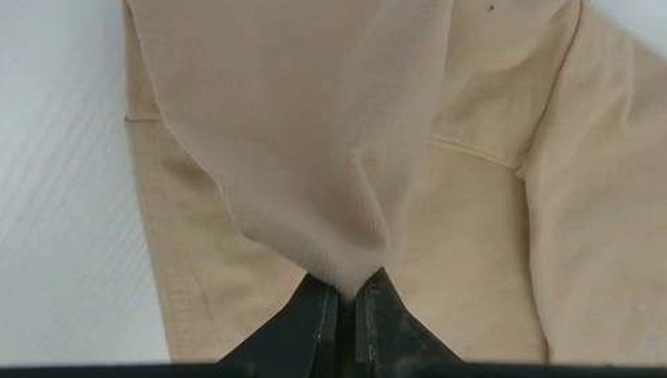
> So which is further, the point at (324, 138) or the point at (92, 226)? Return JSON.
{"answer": "point at (92, 226)"}
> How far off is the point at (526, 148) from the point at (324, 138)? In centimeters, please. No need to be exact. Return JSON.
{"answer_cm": 9}
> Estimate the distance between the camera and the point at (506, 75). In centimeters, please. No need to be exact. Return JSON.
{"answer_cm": 21}
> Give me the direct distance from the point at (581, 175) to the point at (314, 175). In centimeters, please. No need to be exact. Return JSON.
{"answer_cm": 12}
